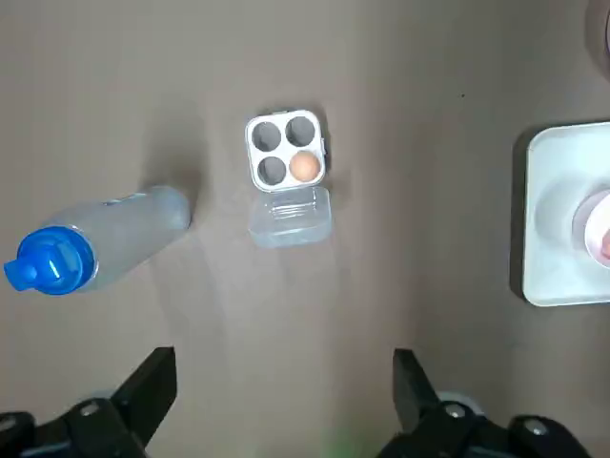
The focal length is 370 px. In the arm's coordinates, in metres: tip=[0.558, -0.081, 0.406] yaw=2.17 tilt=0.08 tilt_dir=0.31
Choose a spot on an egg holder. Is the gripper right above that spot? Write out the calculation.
Egg holder: at (291, 215)
Where the gripper would land: (309, 228)
Offset right in the image ~ -0.028 m
Offset up in the image ~ 0.001 m
Image right, in the arm's axes = (cos(yaw), sin(yaw)) = (cos(2.17), sin(2.17)) = (-0.564, 0.826)
Image up, in the arm's axes = (-sin(yaw), cos(yaw)) = (-0.826, -0.564)
Move = offset right * image right + offset up * image up = -0.028 * (-0.564, 0.826) + 0.001 * (-0.826, -0.564) = (0.015, -0.024) m
Goal = tip + move = (0.558, -0.081) + (0.015, -0.024) = (0.573, -0.105) m
Distance to move = sqrt(0.015**2 + (-0.024)**2) = 0.028 m
Lined up (within 0.02 m)? 0.028 >= 0.02, so no
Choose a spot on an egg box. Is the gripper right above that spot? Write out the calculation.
Egg box: at (278, 135)
Where the gripper would land: (309, 228)
Offset right in the image ~ -0.045 m
Offset up in the image ~ 0.110 m
Image right, in the arm's axes = (cos(yaw), sin(yaw)) = (cos(2.17), sin(2.17)) = (-0.564, 0.826)
Image up, in the arm's axes = (-sin(yaw), cos(yaw)) = (-0.826, -0.564)
Move = offset right * image right + offset up * image up = -0.045 * (-0.564, 0.826) + 0.110 * (-0.826, -0.564) = (-0.065, -0.099) m
Goal = tip + move = (0.558, -0.081) + (-0.065, -0.099) = (0.493, -0.180) m
Distance to move = sqrt((-0.065)**2 + (-0.099)**2) = 0.118 m
Lined up (within 0.02 m)? 0.118 >= 0.02, so no
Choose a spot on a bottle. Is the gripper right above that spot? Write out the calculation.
Bottle: at (90, 243)
Where the gripper would land: (309, 228)
Offset right in the image ~ -0.200 m
Offset up in the image ~ 0.005 m (measured parallel to the ground, though from here the point appears below the landing spot)
Image right, in the arm's axes = (cos(yaw), sin(yaw)) = (cos(2.17), sin(2.17)) = (-0.564, 0.826)
Image up, in the arm's axes = (-sin(yaw), cos(yaw)) = (-0.826, -0.564)
Move = offset right * image right + offset up * image up = -0.200 * (-0.564, 0.826) + 0.005 * (-0.826, -0.564) = (0.109, -0.168) m
Goal = tip + move = (0.558, -0.081) + (0.109, -0.168) = (0.667, -0.249) m
Distance to move = sqrt(0.109**2 + (-0.168)**2) = 0.200 m
Lined up (within 0.02 m)? 0.200 >= 0.02, so no
